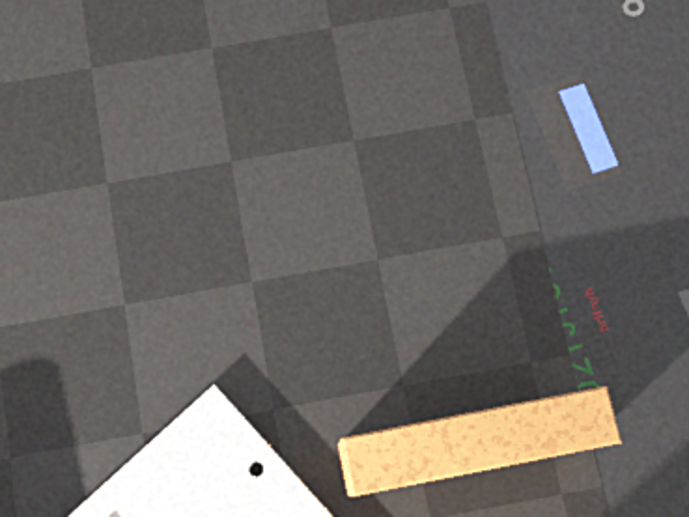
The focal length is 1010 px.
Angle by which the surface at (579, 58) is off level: 0 deg
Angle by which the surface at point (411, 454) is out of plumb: 90 deg
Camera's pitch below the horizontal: 77 deg
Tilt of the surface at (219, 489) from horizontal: 0 deg
